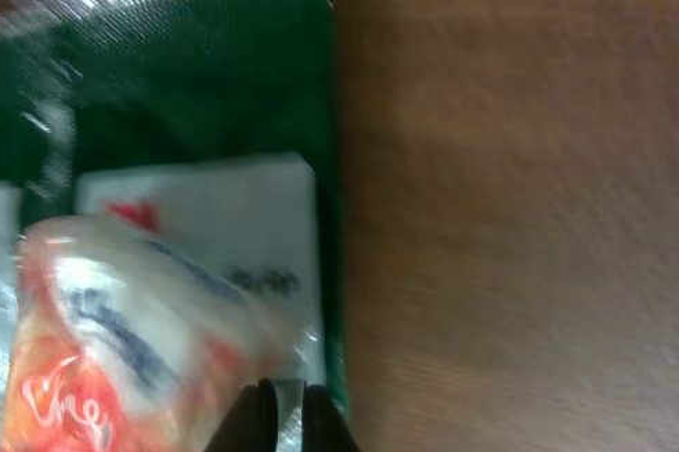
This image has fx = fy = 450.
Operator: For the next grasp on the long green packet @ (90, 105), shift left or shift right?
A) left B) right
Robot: A
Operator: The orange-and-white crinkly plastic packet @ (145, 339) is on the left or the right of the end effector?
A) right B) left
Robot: B
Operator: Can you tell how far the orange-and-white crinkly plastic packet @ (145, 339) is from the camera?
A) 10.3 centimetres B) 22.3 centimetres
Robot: A
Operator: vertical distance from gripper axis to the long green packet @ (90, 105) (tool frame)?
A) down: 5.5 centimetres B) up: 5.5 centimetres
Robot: B
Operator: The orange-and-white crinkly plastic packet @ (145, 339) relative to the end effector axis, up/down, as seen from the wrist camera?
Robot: Up: 0.9 centimetres
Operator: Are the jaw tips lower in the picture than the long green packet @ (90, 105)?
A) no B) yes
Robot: B
